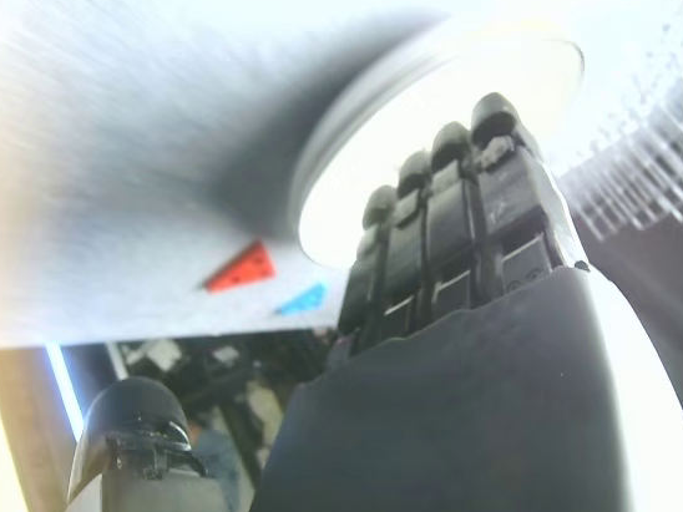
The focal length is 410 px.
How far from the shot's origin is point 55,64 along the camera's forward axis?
12.6 centimetres

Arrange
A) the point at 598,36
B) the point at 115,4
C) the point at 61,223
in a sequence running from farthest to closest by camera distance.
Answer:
1. the point at 598,36
2. the point at 61,223
3. the point at 115,4

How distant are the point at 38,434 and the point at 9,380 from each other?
0.225ft

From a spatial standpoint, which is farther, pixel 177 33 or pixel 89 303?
pixel 89 303

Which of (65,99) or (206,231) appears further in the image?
(206,231)

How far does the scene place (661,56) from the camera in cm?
33.7

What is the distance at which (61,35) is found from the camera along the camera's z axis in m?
0.120

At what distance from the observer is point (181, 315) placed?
31.8 centimetres

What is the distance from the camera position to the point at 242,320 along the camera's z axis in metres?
0.396

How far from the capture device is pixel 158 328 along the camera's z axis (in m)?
0.315

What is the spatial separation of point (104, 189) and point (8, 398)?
1.386 ft

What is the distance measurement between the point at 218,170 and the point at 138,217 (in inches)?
1.67

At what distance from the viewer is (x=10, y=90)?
12.5 centimetres

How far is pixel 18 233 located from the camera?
172 millimetres

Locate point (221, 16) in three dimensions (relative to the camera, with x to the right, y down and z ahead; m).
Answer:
(-0.038, -0.077, 0.139)

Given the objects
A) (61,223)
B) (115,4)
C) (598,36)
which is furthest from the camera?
(598,36)

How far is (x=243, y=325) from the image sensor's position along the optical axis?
1.343ft

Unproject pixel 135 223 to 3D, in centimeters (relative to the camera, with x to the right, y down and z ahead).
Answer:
(-9.6, -1.5, 20.4)

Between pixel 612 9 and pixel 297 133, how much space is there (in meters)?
0.217

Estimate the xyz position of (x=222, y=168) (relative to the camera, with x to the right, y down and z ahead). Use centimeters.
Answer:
(-5.5, -4.1, 20.2)

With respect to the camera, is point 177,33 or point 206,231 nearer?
point 177,33

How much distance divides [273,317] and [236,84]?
0.992 feet

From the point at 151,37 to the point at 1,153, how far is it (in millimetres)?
60
